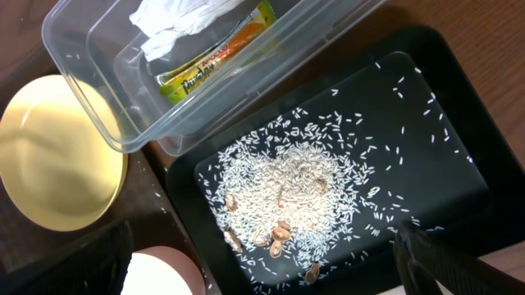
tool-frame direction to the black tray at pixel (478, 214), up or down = down
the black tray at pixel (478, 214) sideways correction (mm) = 193 to the right
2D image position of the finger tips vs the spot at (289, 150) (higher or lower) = lower
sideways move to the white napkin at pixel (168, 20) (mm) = 91 to the left
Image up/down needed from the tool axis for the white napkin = up
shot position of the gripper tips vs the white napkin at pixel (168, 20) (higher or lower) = lower
